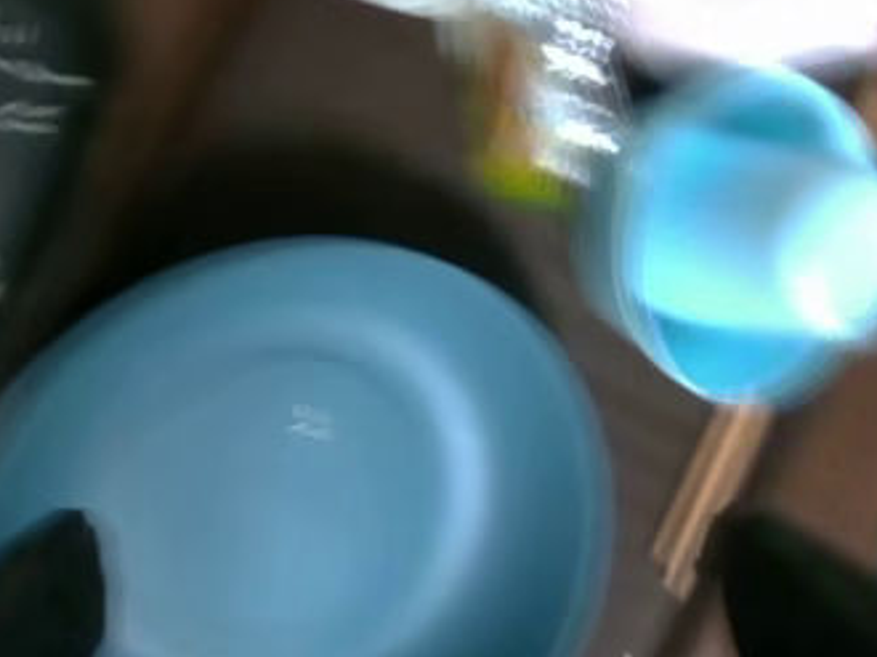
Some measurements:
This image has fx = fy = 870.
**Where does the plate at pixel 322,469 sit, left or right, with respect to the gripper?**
Left.

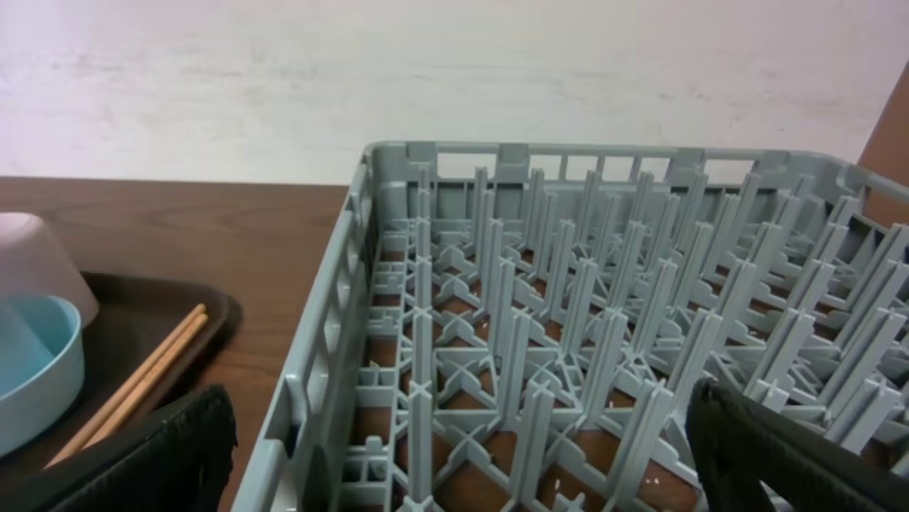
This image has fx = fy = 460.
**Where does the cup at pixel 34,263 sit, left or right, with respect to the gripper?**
Left.

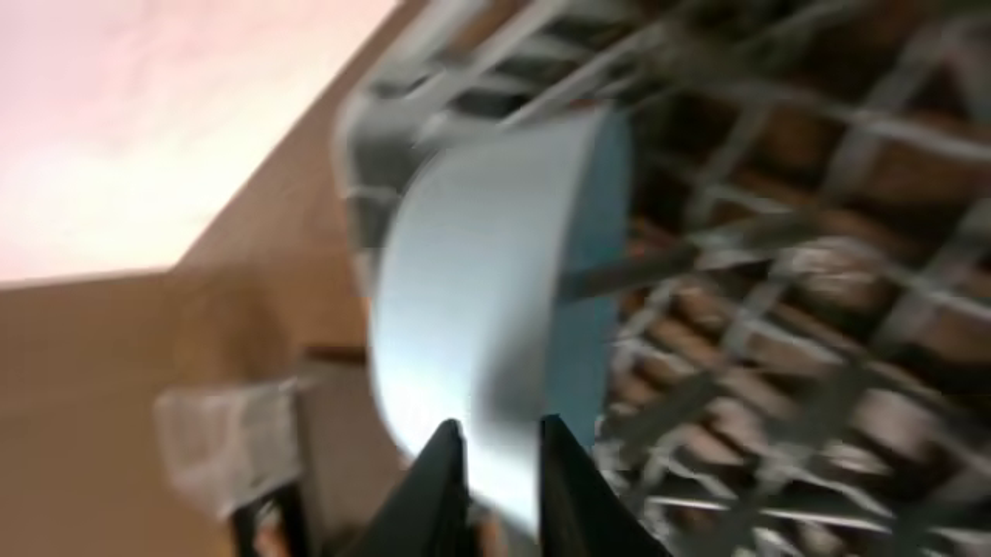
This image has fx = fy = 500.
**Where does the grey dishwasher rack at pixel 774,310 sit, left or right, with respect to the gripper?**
Right.

